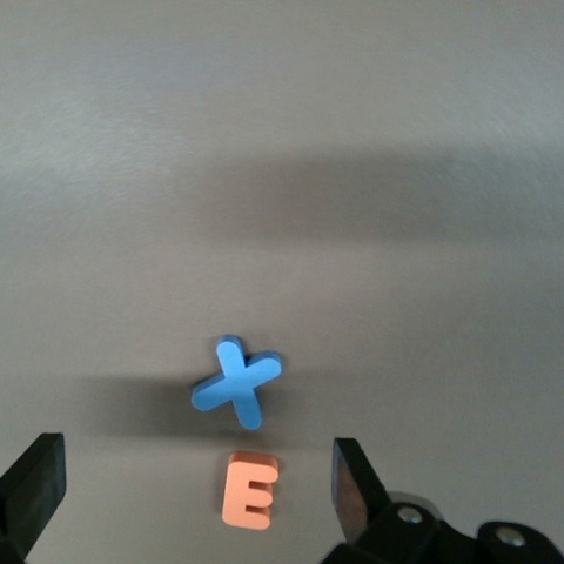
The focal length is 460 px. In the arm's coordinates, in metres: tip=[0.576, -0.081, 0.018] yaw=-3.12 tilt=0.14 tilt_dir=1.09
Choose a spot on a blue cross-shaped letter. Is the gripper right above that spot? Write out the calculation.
Blue cross-shaped letter: pixel (236, 384)
Spot straight below the gripper: (207, 424)
Offset right in the picture: about 0.013 m
Offset up in the picture: about 0.021 m
Picture right, in the arm's axes = (cos(yaw), sin(yaw)) = (cos(-3.12), sin(-3.12)) = (-1.000, -0.022)
Picture up, in the arm's axes = (-sin(yaw), cos(yaw)) = (0.022, -1.000)
Move = offset right * picture right + offset up * picture up = 0.013 * (-1.000, -0.022) + 0.021 * (0.022, -1.000) = (-0.013, -0.021) m
Goal = tip + move = (0.576, -0.081) + (-0.013, -0.021) = (0.563, -0.102) m
Distance to move = sqrt((-0.013)^2 + (-0.021)^2) = 0.025 m
Lined up (within 0.02 m)? 0.025 >= 0.02, so no
